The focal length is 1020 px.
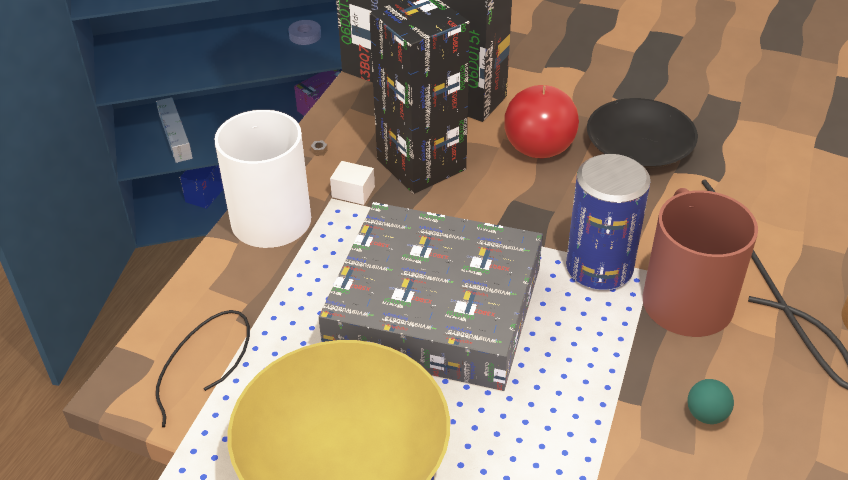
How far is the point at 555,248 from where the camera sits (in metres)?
1.03

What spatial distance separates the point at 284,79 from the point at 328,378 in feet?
5.45

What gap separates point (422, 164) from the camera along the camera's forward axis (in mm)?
1071

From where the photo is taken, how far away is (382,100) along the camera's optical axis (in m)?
1.06

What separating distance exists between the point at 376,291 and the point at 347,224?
15.4cm

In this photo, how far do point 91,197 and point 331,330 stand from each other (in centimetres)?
134.2

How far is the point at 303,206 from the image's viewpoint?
1030 mm

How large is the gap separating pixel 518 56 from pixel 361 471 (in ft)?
2.06

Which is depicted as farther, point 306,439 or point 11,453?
point 11,453

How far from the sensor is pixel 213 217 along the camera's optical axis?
2411mm

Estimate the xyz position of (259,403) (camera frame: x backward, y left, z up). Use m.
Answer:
(-0.856, 0.138, -0.137)

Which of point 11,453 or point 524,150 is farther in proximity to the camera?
point 11,453

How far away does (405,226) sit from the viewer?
984mm

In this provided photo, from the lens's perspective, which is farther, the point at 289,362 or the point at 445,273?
the point at 445,273

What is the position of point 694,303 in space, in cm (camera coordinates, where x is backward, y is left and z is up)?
(-91.4, -24.2, -5.7)

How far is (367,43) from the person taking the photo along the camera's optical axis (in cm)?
120.2

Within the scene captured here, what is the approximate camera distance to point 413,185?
3.551ft
